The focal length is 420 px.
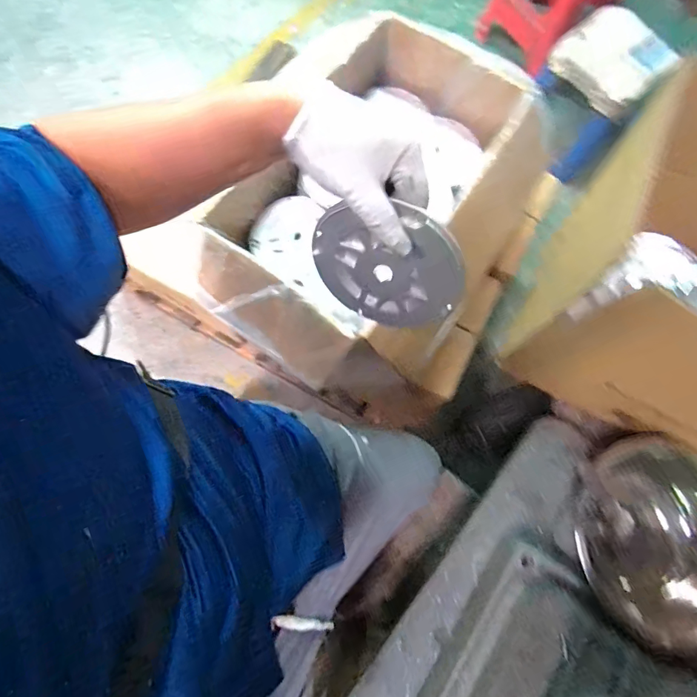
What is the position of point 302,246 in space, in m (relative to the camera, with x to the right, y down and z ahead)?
(-0.069, -0.153, 0.635)

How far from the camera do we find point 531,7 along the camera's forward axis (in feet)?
4.77

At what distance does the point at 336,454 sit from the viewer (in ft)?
1.83

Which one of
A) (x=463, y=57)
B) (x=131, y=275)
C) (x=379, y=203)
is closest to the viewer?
(x=379, y=203)

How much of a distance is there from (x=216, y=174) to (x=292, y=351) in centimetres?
27.5

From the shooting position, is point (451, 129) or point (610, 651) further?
point (451, 129)

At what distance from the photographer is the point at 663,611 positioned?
1.707 ft

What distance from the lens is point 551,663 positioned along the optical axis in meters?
0.48

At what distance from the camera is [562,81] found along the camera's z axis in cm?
126.6

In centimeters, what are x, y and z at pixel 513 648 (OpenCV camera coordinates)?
(19.1, 34.9, 49.1)

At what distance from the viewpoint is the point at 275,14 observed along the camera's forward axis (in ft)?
5.62

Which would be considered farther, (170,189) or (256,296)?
(256,296)

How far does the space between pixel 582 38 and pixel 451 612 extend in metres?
1.49

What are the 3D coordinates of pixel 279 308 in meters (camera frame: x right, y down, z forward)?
(-0.090, -0.051, 0.547)

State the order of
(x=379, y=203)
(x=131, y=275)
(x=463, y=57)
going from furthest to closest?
(x=131, y=275) → (x=463, y=57) → (x=379, y=203)

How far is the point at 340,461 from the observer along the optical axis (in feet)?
1.83

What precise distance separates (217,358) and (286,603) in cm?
91.6

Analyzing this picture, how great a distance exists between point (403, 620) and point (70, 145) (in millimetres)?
618

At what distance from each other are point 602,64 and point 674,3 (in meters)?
0.41

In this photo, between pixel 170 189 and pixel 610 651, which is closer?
pixel 170 189

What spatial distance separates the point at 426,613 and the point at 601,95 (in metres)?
1.41

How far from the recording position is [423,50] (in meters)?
0.61

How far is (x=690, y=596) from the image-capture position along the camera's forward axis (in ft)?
1.68
